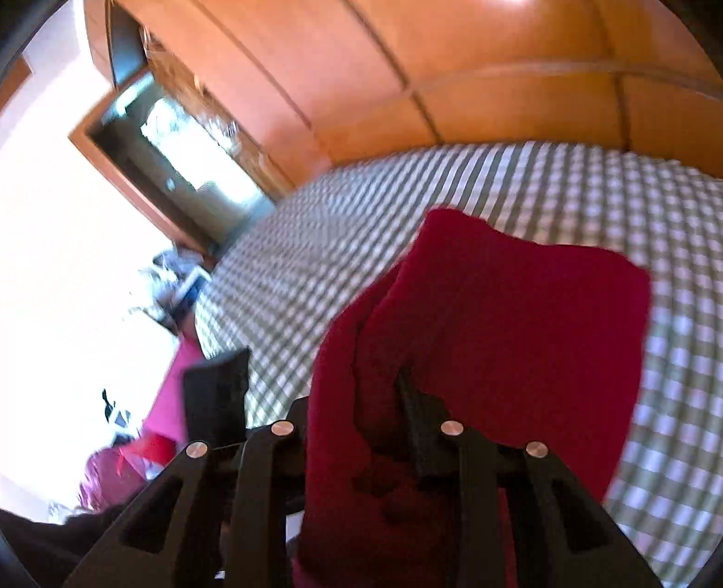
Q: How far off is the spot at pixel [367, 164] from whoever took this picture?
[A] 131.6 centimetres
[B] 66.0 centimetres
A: B
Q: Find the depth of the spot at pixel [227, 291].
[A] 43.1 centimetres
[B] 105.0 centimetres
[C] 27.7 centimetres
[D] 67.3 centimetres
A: D
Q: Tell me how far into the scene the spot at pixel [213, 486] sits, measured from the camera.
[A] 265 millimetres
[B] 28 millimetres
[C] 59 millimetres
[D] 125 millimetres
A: C
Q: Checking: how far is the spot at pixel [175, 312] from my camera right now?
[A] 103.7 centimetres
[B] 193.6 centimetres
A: B
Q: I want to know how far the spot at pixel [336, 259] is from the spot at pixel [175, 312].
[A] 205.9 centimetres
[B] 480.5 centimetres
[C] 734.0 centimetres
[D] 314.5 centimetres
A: A
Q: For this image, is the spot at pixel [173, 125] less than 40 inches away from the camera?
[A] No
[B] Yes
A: A
